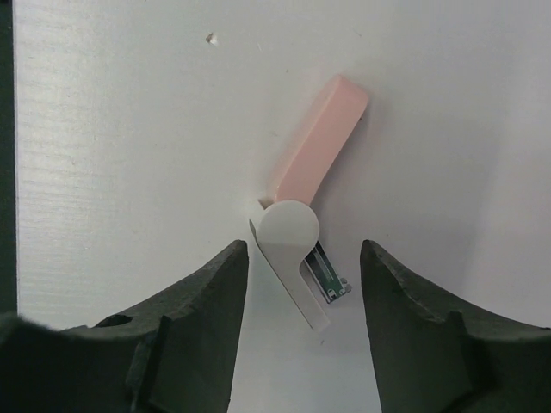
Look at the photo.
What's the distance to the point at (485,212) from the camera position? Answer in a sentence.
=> The camera sees the point at (485,212) at a depth of 7.5 in.
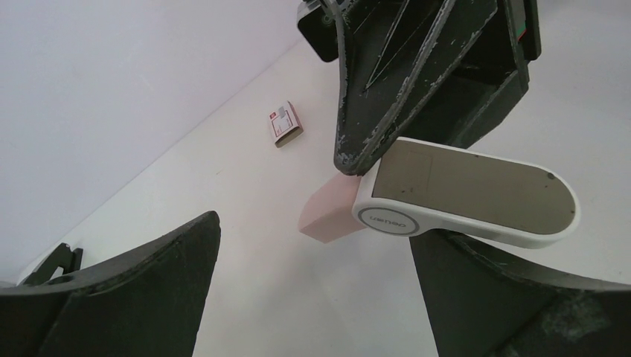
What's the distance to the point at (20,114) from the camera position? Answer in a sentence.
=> The camera sees the point at (20,114) at a depth of 18.4 in.
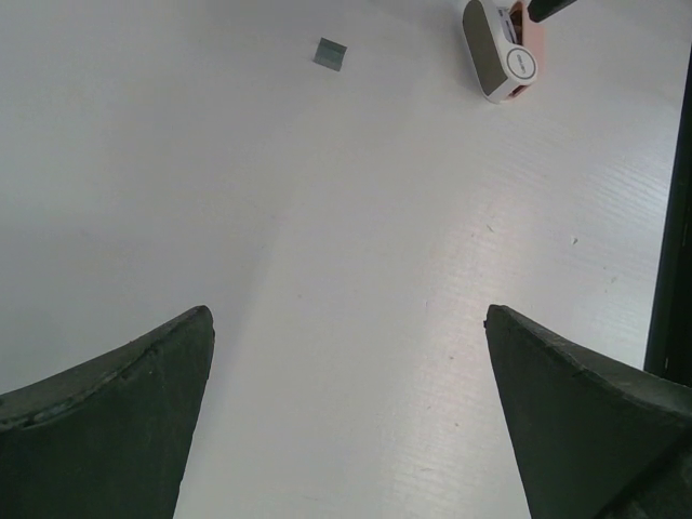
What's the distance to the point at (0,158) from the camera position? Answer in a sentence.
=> The camera sees the point at (0,158) at a depth of 9.1 in.
